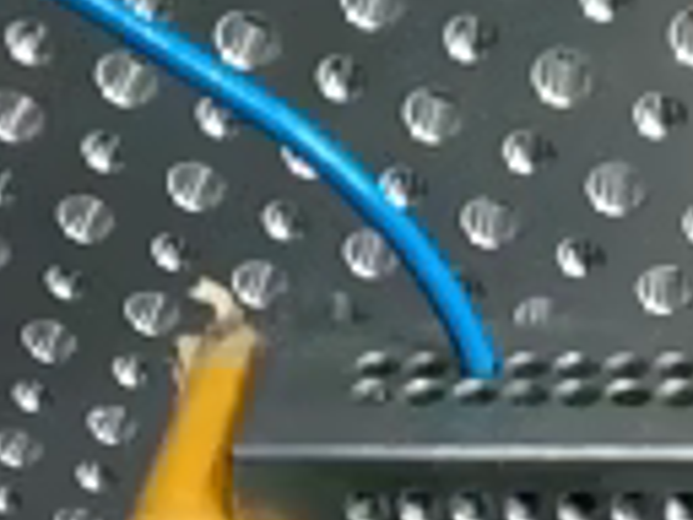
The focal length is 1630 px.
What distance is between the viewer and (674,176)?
0.23 meters

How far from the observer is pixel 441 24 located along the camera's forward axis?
0.22m

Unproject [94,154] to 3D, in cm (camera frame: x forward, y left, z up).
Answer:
(24.9, 3.8, 1.6)

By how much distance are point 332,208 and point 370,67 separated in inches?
1.05

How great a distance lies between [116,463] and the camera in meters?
0.29

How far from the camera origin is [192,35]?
0.23 meters

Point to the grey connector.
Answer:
(527, 430)

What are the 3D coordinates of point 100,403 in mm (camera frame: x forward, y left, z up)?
(281, 41, -24)

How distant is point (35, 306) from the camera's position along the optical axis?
270 millimetres

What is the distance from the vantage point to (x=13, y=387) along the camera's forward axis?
0.928 feet

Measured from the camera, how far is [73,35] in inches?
9.19

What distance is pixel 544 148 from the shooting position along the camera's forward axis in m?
0.23
